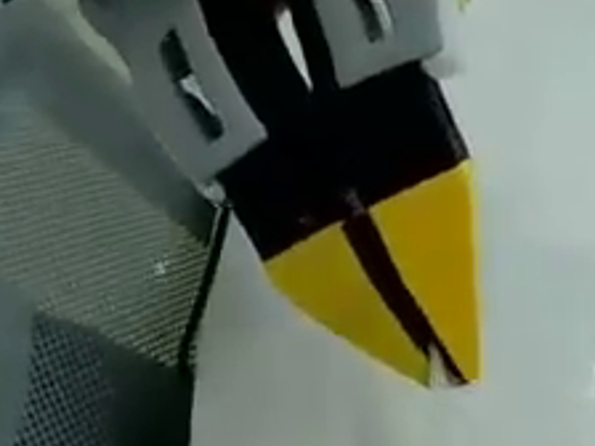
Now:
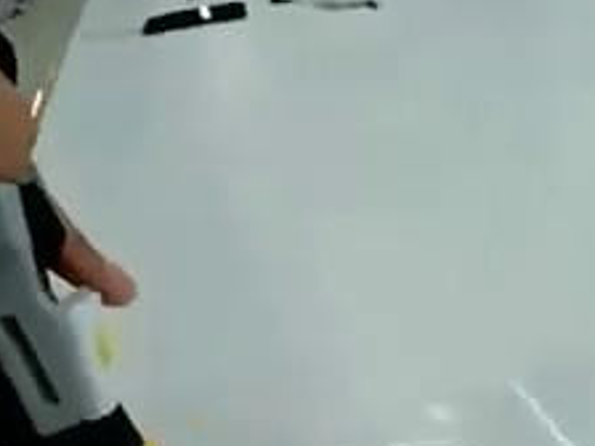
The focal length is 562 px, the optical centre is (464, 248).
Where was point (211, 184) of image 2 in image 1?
[474, 16]
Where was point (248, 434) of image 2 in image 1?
[522, 255]
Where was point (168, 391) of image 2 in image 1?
hidden
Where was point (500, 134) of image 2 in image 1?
out of view
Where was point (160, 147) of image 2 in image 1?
out of view
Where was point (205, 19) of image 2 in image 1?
out of view
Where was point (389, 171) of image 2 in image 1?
out of view
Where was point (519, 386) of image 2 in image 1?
out of view
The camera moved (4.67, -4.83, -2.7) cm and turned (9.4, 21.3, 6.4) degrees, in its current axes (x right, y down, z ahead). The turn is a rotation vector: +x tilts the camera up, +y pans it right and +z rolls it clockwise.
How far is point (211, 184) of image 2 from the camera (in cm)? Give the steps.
Match in image 1: (474, 16)
Lens distortion: too large to triangulate
Estimated depth ~ 41.0 cm
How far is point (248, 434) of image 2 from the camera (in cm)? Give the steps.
Match in image 1: (522, 255)
Lens distortion: too large to triangulate
Estimated depth ~ 25.2 cm
